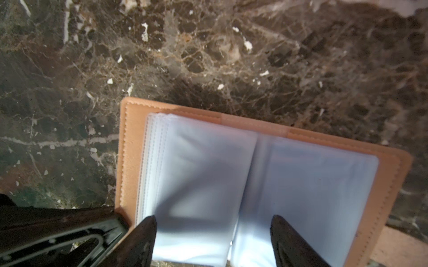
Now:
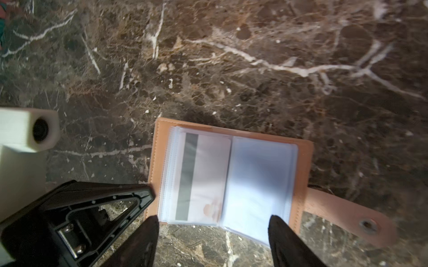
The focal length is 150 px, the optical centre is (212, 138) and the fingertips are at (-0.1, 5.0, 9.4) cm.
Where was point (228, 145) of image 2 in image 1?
[251, 148]
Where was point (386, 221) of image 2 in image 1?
out of view
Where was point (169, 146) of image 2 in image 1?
[148, 148]
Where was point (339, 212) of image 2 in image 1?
out of view
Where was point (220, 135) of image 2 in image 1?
[237, 131]
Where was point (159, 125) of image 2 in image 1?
[127, 111]
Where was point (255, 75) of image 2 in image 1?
[301, 14]
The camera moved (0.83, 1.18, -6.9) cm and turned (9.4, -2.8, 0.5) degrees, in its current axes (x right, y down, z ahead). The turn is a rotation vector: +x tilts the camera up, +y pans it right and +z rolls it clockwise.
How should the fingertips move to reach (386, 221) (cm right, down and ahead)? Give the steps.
In image 1: out of view, so can't triangulate
Estimated depth ≈ 10.4 cm
Right of the camera ≈ 12.1 cm
Down from the camera ≈ 5.4 cm
Offset = (right, down, depth) - fingertips = (12.1, 5.4, 10.4) - (-0.1, 5.0, 9.4) = (12.2, 0.4, 1.0) cm
Is that point where the fingertips would close? no
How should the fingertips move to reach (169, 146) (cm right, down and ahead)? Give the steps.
In image 1: (148, 148)
Lens distortion: small
Corrected for the turn = (148, 148) rotated by (-9.4, 2.8, -0.5) degrees = (155, 173)
Shift in y = 173 - 146 = 27 px
Pixels from centre = 173 - 138 = 35 px
Depth = (focal length × move down - pixels from centre × move ahead) / shift = (150 × 1.18 - 35 × (-6.9)) / 27 = (177 - (-241.5)) / 27 = 418.5 / 27 = 15.5 cm
Right of the camera = (x - centre x) × depth / focal length = (169 - 212) × 15.5 / 150 = -4.4 cm
Down from the camera = (y - centre y) × depth / focal length = (146 - 138) × 15.5 / 150 = 0.8 cm
Offset = (right, down, depth) - fingertips = (-4.4, 0.8, 15.5) - (-0.1, 5.0, 9.4) = (-4.3, -4.2, 6.1) cm
Is that point where the fingertips would close? no
